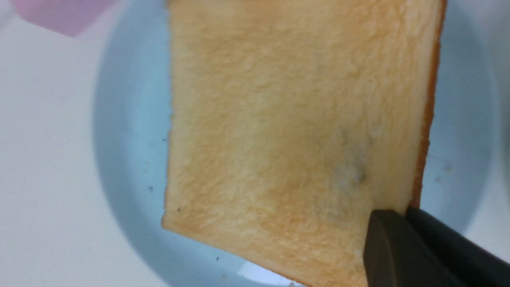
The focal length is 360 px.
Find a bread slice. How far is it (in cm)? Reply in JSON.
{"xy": [295, 132], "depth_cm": 14.3}
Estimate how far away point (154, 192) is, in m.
0.198
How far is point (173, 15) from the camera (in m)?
0.153
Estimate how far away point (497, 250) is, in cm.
17.2
